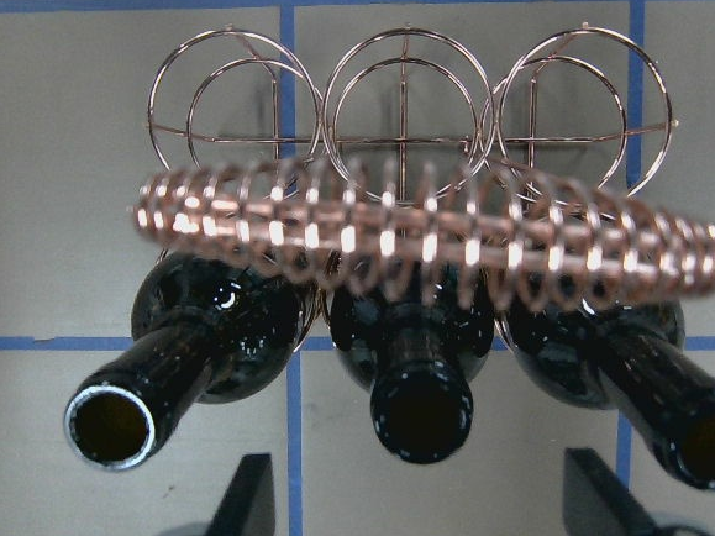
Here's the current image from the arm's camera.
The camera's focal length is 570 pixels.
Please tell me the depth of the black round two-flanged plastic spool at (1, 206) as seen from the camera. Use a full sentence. I'd need a view that shows the black round two-flanged plastic spool, and this one doesn't.
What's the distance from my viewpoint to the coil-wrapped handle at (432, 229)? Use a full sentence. Looking through the camera, the coil-wrapped handle at (432, 229) is about 171 mm away.
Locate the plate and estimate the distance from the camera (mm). I can't spot any plate.
